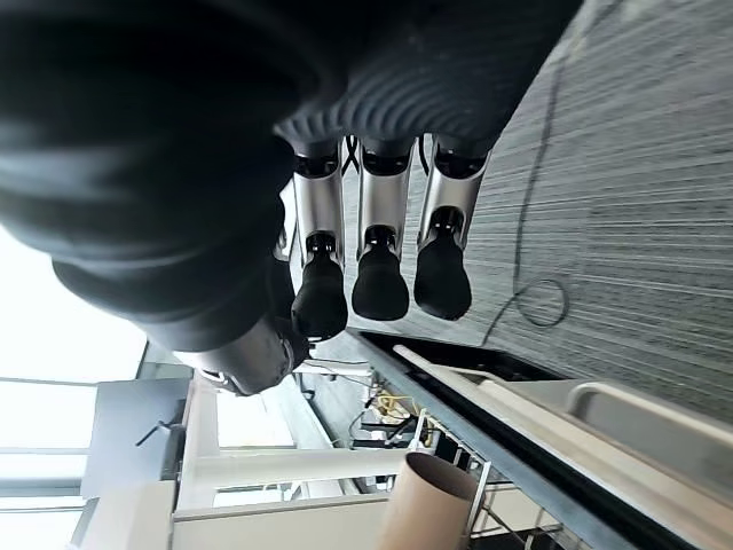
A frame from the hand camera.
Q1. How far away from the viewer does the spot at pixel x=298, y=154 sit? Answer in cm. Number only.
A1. 8.9

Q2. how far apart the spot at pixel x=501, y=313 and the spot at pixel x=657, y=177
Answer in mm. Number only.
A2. 395

